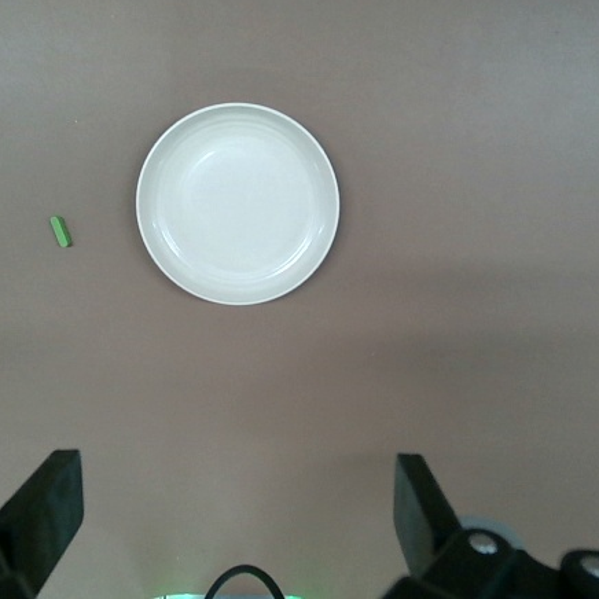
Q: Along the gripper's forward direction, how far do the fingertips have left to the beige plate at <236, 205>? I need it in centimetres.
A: ~39.0 cm.
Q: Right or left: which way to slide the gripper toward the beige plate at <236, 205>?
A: Left.
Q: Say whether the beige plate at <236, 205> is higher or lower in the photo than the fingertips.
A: Higher.
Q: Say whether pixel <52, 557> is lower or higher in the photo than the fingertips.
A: Lower.
